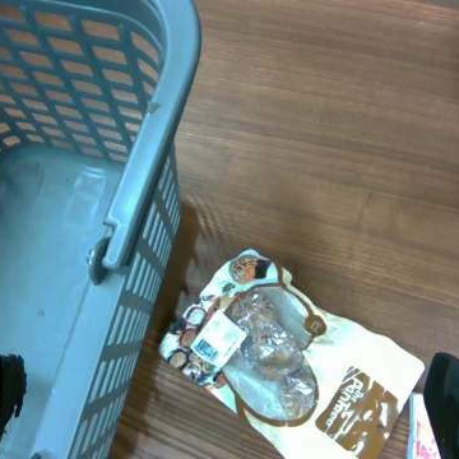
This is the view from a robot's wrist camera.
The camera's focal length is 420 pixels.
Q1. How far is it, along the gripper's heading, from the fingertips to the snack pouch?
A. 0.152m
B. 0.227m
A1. B

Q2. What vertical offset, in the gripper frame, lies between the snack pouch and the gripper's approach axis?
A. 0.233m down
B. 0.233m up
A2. A

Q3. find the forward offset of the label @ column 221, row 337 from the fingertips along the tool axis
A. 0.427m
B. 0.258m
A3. B

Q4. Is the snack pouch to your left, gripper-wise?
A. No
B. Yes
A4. A

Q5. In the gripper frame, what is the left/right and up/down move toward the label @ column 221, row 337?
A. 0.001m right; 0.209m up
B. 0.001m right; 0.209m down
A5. B

